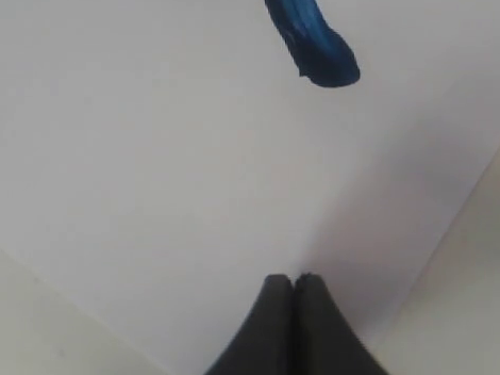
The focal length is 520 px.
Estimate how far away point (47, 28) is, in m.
0.154
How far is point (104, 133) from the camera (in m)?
0.145
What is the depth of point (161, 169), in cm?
14.1
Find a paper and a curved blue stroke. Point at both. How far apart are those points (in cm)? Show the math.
Paper: at (143, 147), depth ≈ 14.3 cm
Curved blue stroke: at (325, 59), depth ≈ 14.6 cm
Offset in the image plane ≈ 5.6 cm
Depth offset = 14.6 − 14.3 = 0.3 cm
Distance = √(offset in the image plane² + depth offset²) = √(5.6² + 0.3²) = 5.6 cm
